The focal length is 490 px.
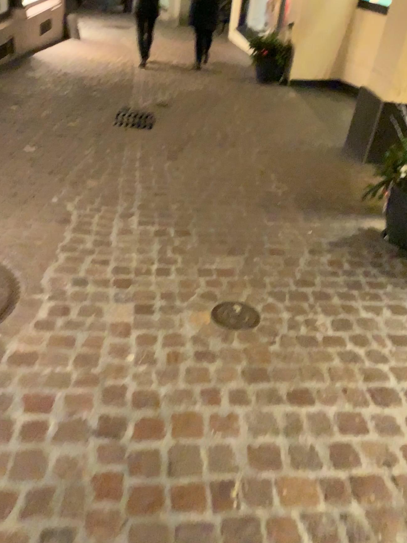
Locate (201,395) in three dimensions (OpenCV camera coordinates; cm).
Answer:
(-1, 41, 165)

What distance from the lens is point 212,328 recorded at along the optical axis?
6.48 feet

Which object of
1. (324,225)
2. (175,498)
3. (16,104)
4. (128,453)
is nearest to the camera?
(175,498)

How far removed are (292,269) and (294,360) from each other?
69 cm

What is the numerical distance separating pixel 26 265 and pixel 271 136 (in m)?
2.90

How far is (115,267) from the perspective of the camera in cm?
231

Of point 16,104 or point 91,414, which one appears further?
point 16,104

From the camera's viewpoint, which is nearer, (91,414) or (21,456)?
(21,456)

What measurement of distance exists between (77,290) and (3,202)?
1.00 metres

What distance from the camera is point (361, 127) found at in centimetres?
393

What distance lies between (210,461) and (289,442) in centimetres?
25

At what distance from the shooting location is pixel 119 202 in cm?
294

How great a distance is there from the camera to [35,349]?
1.76m

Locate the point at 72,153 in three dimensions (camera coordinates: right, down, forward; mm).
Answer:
(-966, -875, 3605)

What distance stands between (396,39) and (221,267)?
2.57 meters

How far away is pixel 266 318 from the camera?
2.06m

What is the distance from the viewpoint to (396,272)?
2.48m

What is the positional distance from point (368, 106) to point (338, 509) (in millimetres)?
3300

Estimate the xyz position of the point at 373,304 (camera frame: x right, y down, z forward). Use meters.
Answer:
(0.75, 0.15, 2.20)

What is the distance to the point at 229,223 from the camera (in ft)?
9.22

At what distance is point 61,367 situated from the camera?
170 centimetres

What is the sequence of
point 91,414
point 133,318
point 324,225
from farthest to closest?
point 324,225 > point 133,318 > point 91,414

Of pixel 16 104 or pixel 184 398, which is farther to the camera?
pixel 16 104
